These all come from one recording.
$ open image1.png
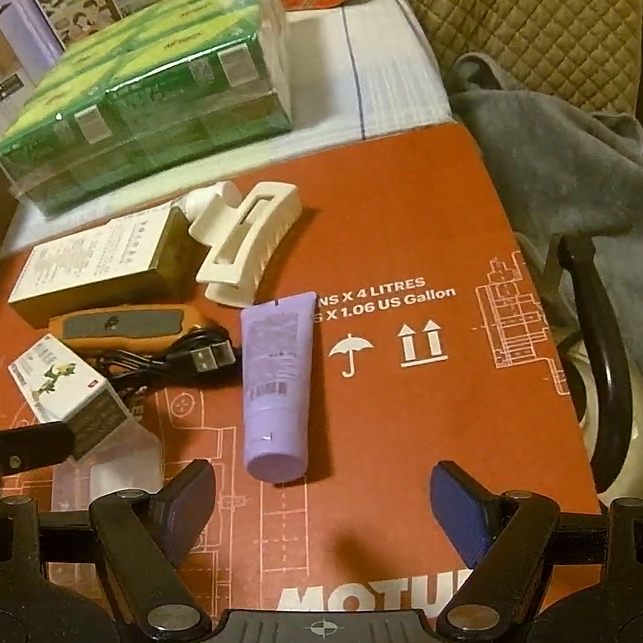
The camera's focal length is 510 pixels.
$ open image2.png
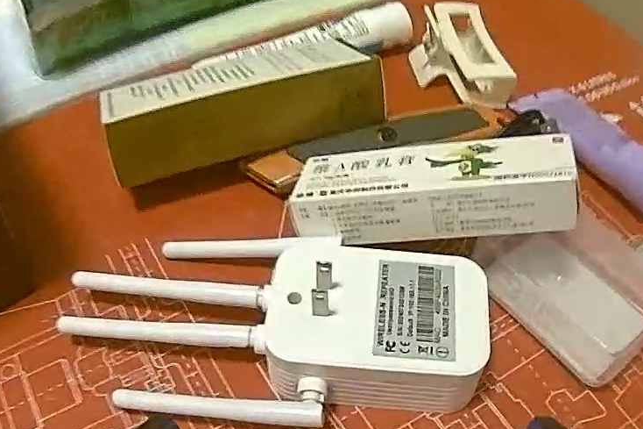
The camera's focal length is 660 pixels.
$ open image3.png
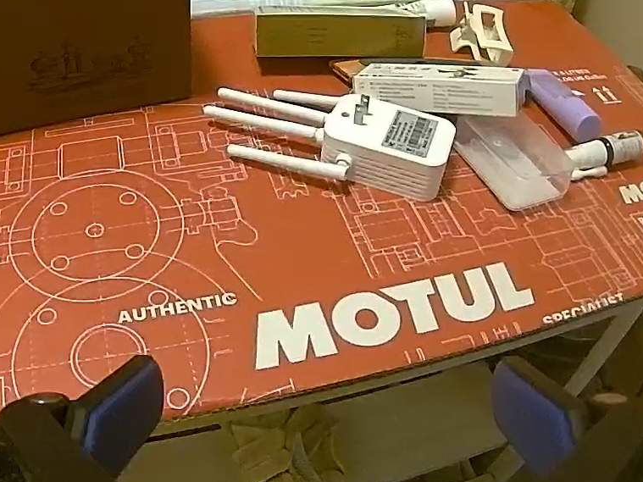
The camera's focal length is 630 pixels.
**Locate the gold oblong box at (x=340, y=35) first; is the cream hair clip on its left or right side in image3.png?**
right

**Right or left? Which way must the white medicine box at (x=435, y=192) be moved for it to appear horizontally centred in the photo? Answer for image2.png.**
left

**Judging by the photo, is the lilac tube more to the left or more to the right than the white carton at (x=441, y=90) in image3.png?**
right

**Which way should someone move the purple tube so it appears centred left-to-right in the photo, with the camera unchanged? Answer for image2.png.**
left

